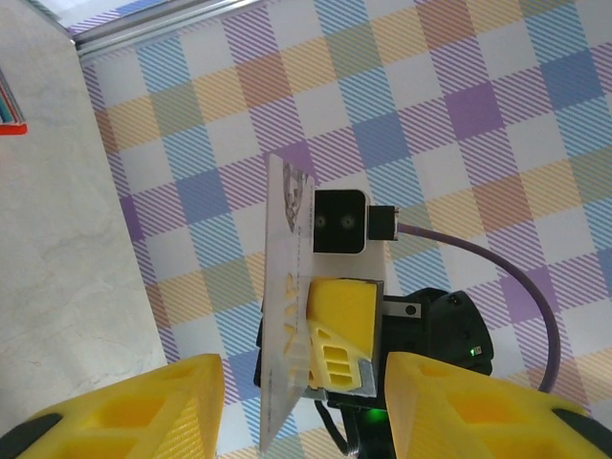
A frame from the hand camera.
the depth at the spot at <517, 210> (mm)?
687 mm
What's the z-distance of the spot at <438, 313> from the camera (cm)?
27.9 cm
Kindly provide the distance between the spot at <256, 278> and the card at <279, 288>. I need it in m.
0.608 m
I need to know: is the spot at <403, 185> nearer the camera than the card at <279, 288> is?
no
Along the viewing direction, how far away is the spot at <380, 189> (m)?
0.701 m
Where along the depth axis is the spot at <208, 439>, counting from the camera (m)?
0.080 m
